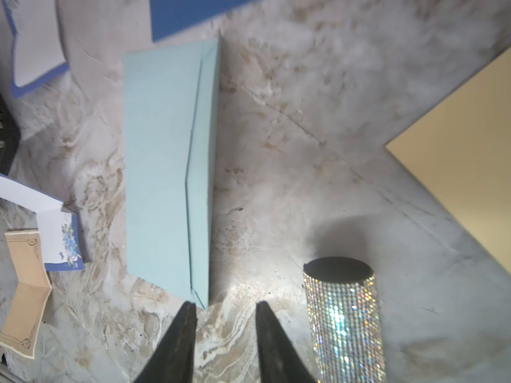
Q1. Forward gap along the gripper's pointing direction between gripper tips and the tan envelope at pixel (x=468, y=158)?
A1. 4.4 cm

Q2. Vertically, in the tool's frame, how far is it from the tool tip's line to the tan envelope at pixel (x=468, y=158)?
A2. Up: 5.2 cm

Q3. Tell me the sideways offset of the tan envelope at pixel (x=468, y=158) relative to the end effector.
A3. Right: 12.4 cm

